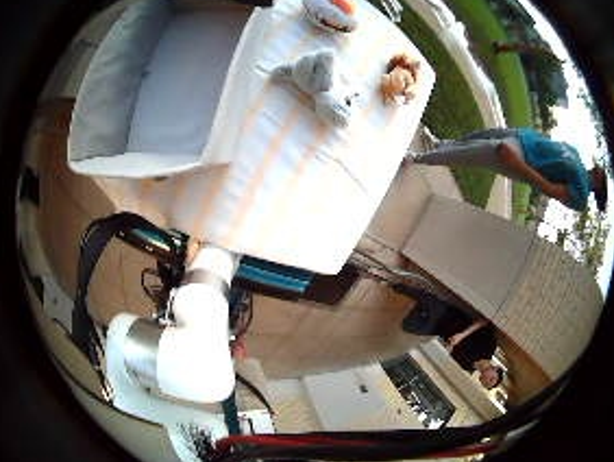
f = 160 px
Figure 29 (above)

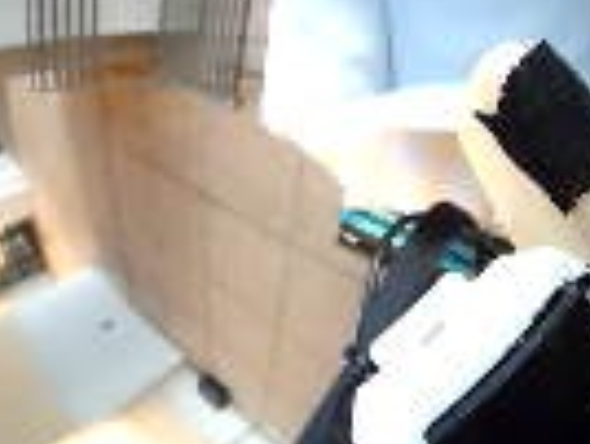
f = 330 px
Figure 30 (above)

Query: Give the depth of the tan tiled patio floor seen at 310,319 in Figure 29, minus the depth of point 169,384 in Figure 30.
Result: -51.3 inches
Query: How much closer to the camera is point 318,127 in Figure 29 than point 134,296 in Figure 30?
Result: 125.2 inches
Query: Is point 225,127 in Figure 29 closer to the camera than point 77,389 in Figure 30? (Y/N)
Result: Y
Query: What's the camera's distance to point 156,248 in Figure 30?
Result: about 104.6 inches
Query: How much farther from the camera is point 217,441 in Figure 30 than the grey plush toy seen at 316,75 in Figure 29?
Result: 100.1 inches
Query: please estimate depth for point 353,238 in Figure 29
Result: about 16.2 inches
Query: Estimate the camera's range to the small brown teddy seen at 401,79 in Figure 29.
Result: about 8.4 inches
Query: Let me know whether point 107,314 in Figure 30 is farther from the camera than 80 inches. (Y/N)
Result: Y
